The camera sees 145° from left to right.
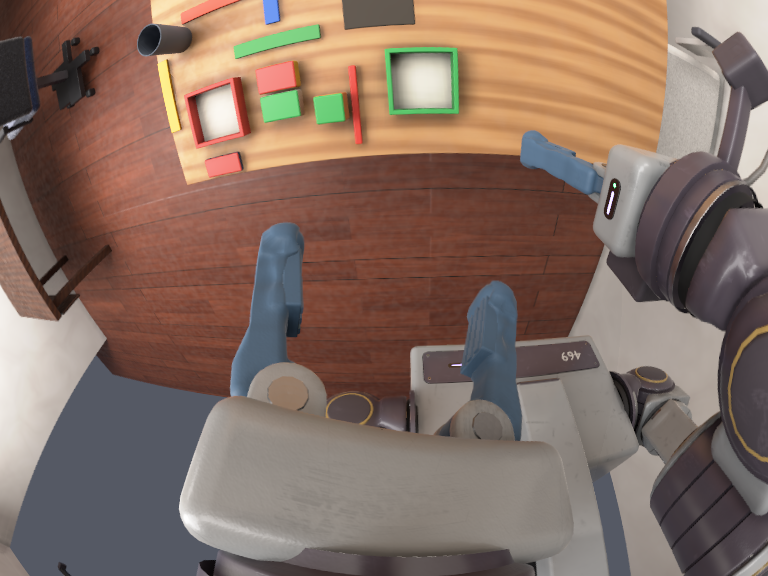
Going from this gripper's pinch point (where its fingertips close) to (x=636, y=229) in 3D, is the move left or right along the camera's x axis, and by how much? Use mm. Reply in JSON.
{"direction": "right", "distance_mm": 102}

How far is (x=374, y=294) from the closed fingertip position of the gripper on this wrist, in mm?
1660

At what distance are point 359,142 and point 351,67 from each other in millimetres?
152

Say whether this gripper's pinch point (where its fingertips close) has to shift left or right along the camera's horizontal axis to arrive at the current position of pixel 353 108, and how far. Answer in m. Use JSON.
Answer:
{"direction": "left", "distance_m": 0.061}

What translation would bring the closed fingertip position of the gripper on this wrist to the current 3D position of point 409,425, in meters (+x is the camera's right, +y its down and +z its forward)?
(0.025, 0.162, 0.196)

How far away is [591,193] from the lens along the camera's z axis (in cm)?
12.0

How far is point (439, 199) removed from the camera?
54.87 inches

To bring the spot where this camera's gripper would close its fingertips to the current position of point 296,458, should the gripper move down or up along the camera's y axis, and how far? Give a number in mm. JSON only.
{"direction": "down", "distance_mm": 32}

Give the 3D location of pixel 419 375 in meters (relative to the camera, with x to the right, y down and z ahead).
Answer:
(0.046, 0.114, 0.383)

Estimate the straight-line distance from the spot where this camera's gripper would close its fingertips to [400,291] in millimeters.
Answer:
1638

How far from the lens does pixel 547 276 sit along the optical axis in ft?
5.371

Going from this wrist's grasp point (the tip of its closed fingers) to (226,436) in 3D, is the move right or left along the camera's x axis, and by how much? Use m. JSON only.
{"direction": "left", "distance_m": 0.028}

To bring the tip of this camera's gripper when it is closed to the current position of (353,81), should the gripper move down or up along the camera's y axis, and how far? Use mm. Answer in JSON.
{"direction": "up", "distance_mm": 374}

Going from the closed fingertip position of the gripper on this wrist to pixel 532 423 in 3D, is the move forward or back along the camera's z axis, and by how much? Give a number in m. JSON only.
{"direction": "forward", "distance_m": 0.142}

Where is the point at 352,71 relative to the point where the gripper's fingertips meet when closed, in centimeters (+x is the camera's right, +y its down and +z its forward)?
(-6.1, -39.0, 33.2)

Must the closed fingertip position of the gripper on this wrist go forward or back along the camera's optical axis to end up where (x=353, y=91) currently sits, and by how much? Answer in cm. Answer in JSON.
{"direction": "forward", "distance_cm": 35.7}

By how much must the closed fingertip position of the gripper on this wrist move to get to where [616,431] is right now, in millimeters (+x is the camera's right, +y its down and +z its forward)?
(288, 186, 149)

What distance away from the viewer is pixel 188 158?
568 millimetres
